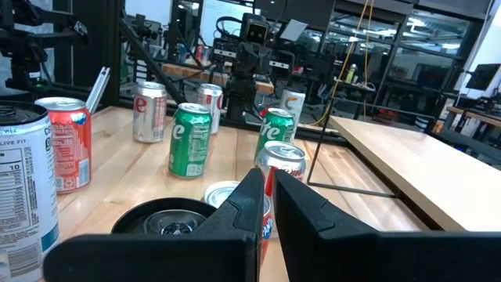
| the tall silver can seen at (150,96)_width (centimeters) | 6.3 |
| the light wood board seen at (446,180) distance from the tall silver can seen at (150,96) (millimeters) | 495 |
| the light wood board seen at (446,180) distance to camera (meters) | 0.269 |
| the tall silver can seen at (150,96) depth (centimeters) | 51.2 |
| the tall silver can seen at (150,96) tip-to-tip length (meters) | 0.124 |
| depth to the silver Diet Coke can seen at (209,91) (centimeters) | 62.3 |
